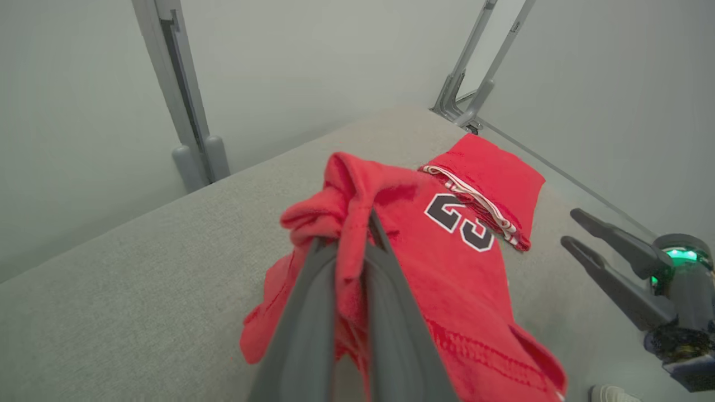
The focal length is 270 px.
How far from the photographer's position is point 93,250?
0.30m

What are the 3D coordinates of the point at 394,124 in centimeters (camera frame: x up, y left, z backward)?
(14.5, -7.8, -57.5)

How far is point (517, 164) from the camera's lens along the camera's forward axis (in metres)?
0.51

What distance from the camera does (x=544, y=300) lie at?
1.159ft

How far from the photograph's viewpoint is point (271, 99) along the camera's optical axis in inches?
26.12

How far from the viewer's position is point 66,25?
346 millimetres

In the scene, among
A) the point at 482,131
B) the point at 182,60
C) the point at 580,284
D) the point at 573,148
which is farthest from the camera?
the point at 482,131

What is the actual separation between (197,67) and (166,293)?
42.2cm

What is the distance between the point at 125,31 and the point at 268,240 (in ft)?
1.30

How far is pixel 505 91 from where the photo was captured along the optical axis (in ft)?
3.67

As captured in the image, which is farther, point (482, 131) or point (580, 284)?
point (482, 131)

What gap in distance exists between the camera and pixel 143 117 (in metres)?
0.49

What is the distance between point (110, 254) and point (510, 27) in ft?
4.76

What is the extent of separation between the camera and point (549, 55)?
3.103ft

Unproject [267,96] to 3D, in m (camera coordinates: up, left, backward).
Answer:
(0.232, 0.215, -0.651)

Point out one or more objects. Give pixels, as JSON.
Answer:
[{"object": "red cloth", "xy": [447, 262]}]

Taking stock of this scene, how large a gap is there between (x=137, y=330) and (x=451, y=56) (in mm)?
1242

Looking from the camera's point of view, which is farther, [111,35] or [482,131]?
[482,131]
